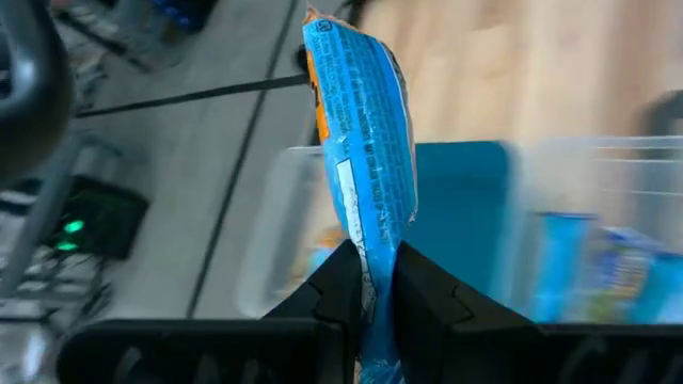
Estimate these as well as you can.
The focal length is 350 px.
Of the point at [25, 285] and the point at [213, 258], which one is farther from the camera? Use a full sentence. As for the point at [213, 258] and the point at [25, 285], the farther away is the point at [25, 285].
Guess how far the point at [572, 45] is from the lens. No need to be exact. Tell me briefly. The point at [572, 45] sits 35cm from the camera.
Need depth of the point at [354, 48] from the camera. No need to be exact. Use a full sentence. The distance between the lens and the point at [354, 48] is 9cm.
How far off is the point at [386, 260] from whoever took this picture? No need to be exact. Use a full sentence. Seen from the camera, the point at [386, 260] lies at a depth of 9cm.
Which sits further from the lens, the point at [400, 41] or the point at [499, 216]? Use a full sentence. Of the point at [499, 216] and the point at [400, 41], the one with the larger depth is the point at [400, 41].
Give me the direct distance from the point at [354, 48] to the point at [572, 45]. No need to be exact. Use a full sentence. The distance from the point at [354, 48] to the point at [572, 45] is 37cm.
